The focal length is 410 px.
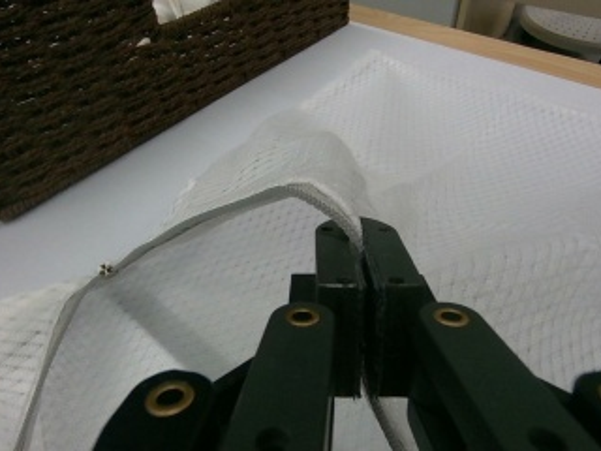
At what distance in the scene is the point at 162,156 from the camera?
0.29m

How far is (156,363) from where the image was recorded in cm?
18.7

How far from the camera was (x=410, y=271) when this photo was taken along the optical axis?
3.20 inches

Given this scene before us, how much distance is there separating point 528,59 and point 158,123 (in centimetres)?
33.6

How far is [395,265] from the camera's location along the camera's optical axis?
0.08 meters

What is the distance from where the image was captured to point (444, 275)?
0.21m

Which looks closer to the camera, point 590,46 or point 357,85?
point 357,85

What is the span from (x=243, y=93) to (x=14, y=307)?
223mm

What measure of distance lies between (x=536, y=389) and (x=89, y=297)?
0.21 metres

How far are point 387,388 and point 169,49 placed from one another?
27.5 centimetres

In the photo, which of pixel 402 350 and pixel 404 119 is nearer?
pixel 402 350

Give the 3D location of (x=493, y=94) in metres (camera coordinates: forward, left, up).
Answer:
(0.320, -0.154, 0.105)

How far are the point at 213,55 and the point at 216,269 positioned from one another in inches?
7.03

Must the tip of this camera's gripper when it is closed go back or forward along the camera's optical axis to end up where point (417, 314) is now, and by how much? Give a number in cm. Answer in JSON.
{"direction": "back", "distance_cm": 4.1}

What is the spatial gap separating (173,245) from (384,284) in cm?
18.0

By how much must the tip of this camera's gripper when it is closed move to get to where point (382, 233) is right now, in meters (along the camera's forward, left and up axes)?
(-0.010, -0.007, 0.004)

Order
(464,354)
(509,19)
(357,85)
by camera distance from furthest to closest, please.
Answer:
(509,19) → (357,85) → (464,354)

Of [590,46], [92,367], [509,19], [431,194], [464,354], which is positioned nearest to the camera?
[464,354]

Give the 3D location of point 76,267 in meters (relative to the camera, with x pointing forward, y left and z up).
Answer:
(0.228, 0.123, -0.023)

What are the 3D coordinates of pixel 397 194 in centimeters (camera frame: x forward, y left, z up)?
(25.0, -6.0, 1.9)

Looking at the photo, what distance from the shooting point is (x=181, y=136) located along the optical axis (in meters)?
0.31

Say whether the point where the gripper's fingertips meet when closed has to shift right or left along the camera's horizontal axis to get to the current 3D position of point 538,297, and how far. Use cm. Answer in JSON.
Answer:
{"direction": "right", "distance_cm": 10.2}

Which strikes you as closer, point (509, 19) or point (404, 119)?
point (404, 119)

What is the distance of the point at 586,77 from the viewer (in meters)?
0.35

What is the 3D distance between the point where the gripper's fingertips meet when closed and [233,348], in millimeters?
102

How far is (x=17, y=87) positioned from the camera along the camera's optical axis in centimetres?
22.7

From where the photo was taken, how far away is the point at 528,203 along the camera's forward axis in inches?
9.31
